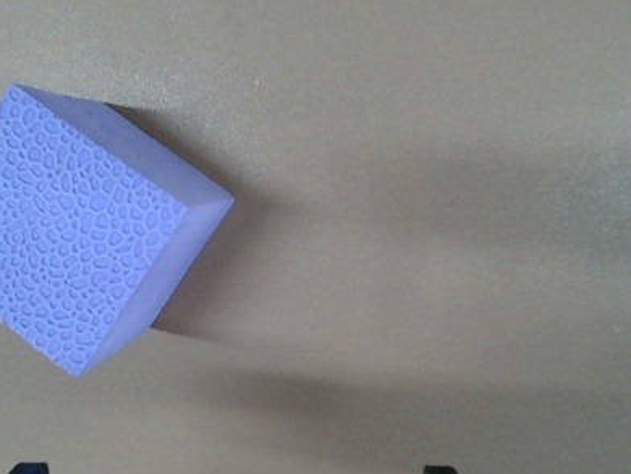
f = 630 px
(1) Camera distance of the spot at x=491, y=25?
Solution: About 20.9 cm
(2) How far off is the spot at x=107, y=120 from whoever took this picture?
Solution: About 19.9 cm
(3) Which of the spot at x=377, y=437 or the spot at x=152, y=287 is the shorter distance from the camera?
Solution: The spot at x=152, y=287
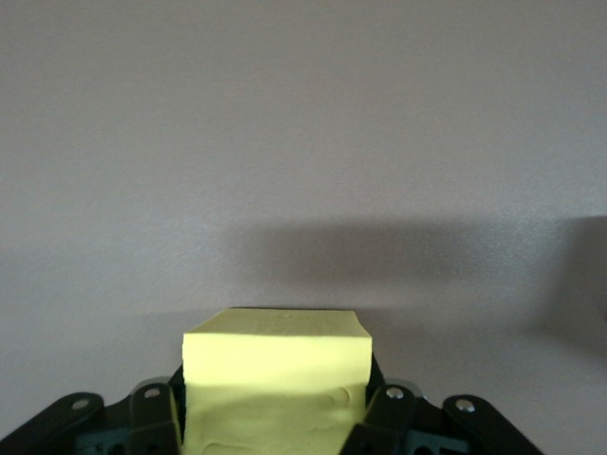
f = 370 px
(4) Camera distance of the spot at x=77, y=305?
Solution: About 18.4 cm
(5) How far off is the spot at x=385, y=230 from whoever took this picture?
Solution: About 18.3 cm
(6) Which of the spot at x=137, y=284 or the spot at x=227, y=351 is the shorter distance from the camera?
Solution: The spot at x=227, y=351
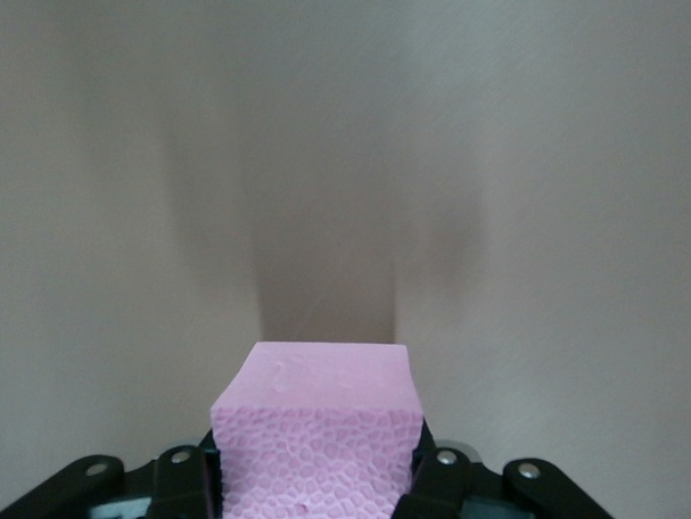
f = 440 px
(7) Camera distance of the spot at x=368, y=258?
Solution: About 20.7 cm
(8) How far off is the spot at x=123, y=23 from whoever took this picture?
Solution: About 21.7 cm
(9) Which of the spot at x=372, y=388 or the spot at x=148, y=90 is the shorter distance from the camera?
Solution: The spot at x=372, y=388
